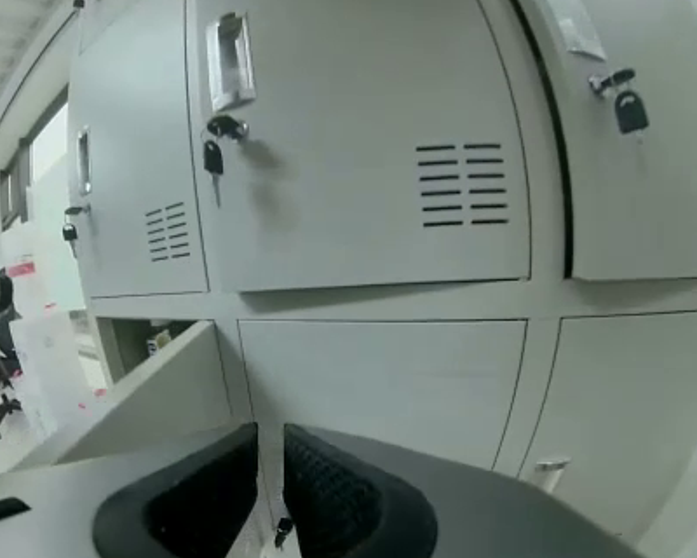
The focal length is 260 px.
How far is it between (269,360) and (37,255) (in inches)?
61.04

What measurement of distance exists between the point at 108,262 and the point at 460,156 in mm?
426

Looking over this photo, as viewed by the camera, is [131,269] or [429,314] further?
[131,269]

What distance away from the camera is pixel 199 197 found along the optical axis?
233mm

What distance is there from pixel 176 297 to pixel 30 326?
1.42 m

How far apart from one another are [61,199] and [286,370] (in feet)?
7.93

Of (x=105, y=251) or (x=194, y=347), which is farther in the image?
(x=105, y=251)

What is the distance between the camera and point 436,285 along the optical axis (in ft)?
0.69

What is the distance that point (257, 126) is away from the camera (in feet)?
0.66

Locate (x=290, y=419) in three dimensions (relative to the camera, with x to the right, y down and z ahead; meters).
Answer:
(-0.056, 0.149, 0.252)

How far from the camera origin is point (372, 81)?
0.19 metres

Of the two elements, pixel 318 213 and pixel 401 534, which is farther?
pixel 318 213

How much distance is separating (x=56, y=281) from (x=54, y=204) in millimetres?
1067

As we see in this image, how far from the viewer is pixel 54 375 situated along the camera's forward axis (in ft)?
2.49

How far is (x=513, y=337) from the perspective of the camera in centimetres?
20.6

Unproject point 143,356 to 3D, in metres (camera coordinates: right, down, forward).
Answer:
(-0.364, 0.140, 0.369)

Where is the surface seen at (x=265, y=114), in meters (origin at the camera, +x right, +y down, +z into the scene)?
(-0.062, -0.141, 0.198)

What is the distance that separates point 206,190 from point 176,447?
237 mm

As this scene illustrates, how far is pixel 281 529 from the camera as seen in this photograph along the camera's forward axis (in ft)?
0.84

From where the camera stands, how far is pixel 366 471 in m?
0.07

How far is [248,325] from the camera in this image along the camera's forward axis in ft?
0.81

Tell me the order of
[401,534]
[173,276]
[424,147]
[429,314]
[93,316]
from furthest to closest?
[93,316]
[173,276]
[429,314]
[424,147]
[401,534]

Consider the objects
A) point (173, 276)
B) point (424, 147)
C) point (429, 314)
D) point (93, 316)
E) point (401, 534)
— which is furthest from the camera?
point (93, 316)
